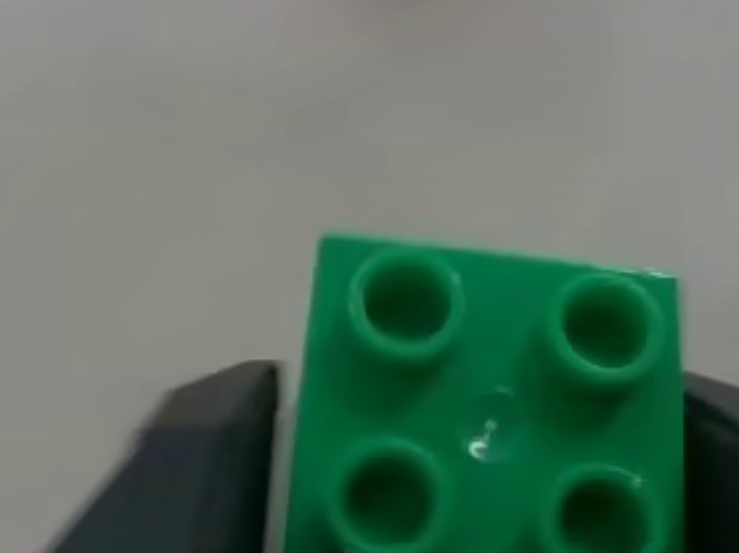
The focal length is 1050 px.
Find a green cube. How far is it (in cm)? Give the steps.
Position in the image: (483, 501)
Edges: (296, 439), (680, 478)
Span in the image = sqrt((680 - 296)^2 + (478 - 439)^2) = 386 px
True span ≈ 3.1 cm
Depth = focal length * true span / span in the image = 1050 * 3.1 / 386 = 8.4 cm
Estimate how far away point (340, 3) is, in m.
0.15
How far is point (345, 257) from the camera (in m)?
0.09
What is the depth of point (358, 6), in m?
0.15
